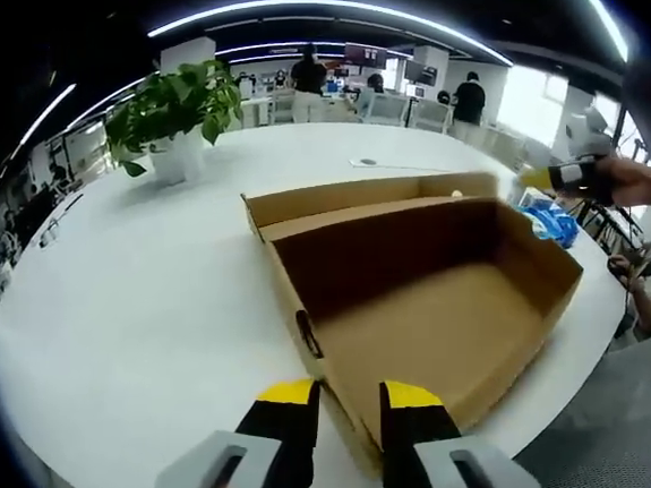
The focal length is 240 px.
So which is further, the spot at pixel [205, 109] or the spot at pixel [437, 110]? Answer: the spot at pixel [437, 110]
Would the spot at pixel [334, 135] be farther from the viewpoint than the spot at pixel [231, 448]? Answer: yes
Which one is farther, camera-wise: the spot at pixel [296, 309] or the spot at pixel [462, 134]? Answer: the spot at pixel [462, 134]
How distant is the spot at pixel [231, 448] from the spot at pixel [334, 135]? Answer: 856 millimeters
